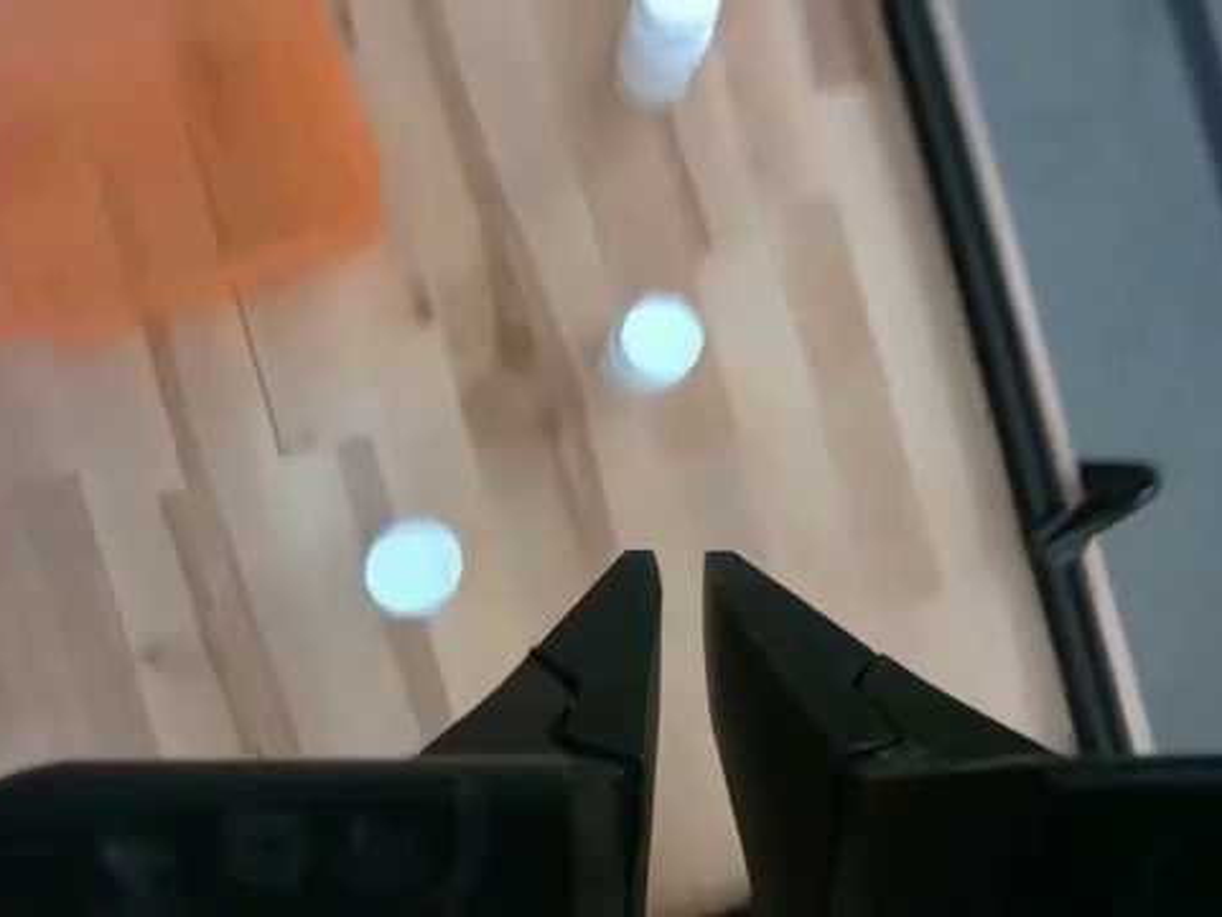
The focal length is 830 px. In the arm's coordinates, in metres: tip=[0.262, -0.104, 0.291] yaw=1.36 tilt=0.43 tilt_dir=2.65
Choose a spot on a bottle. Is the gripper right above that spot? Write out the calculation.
Bottle: at (655, 80)
Spot straight below the gripper: (561, 527)
Gap right in the image ≈ 0.043 m
Gap up in the image ≈ 0.217 m
Image right, in the arm's axes = (cos(yaw), sin(yaw)) = (cos(1.36), sin(1.36)) = (0.209, 0.978)
Image up, in the arm's axes = (-sin(yaw), cos(yaw)) = (-0.978, 0.209)
Move = gap right × image right + gap up × image up = 0.043 × (0.209, 0.978) + 0.217 × (-0.978, 0.209) = (-0.203, 0.087) m
New position = tip + move = (0.262, -0.104) + (-0.203, 0.087) = (0.059, -0.017) m
Distance to move = √((-0.203)² + 0.087²) = 0.221 m
Lined up (within 0.02 m)? 0.221 ≥ 0.02, so no
